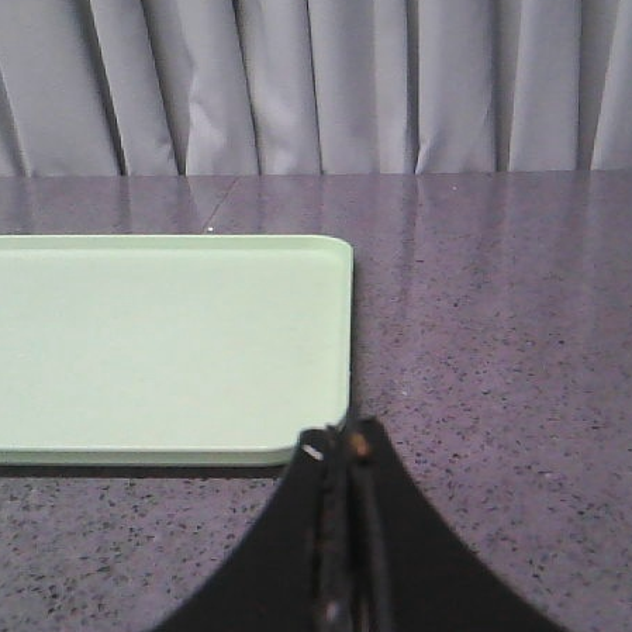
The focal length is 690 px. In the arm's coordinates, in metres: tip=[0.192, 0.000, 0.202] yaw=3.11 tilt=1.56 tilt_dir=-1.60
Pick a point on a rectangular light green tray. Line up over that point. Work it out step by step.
Rectangular light green tray: pixel (107, 348)
Where the gripper would land: below the picture
Gap right in the picture ≈ -0.128 m
Gap up in the picture ≈ 0.235 m
Picture right, in the arm's axes = (cos(yaw), sin(yaw)) = (cos(3.11), sin(3.11)) = (-1.000, 0.032)
Picture up, in the arm's axes = (-sin(yaw), cos(yaw)) = (-0.032, -1.000)
Move = gap right * picture right + gap up * picture up = -0.128 * (-1.000, 0.032) + 0.235 * (-0.032, -1.000) = (0.120, -0.239) m
Goal = tip + move = (0.192, 0.000) + (0.120, -0.239) = (0.312, -0.239) m
Length of the move = sqrt(0.120^2 + (-0.239)^2) = 0.267 m
Already lined up (within 0.02 m)? 0.267 >= 0.02, so no
